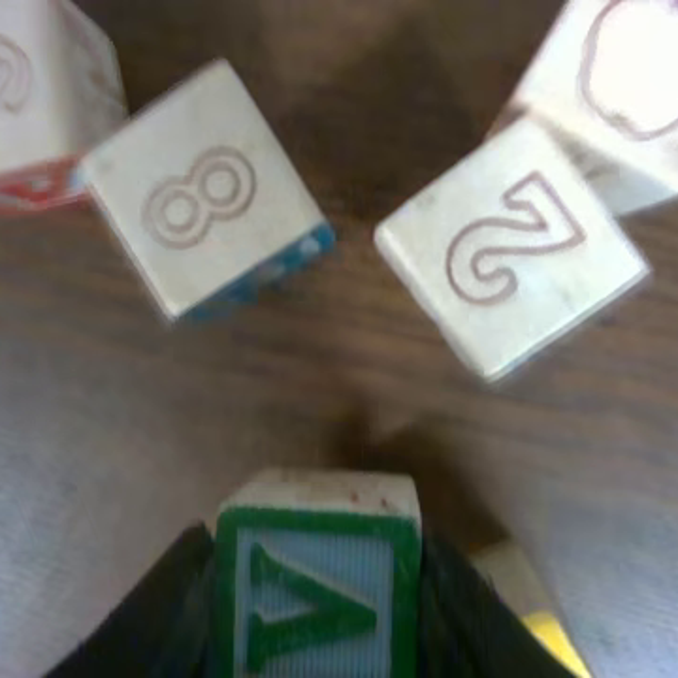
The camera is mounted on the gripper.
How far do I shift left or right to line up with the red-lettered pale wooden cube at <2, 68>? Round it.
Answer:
2 inches to the left
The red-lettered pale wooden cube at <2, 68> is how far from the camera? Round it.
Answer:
4 inches
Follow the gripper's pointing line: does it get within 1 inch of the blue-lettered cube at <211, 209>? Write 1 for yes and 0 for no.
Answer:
0
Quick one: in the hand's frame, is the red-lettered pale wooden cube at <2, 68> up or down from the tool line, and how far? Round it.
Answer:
3 inches up
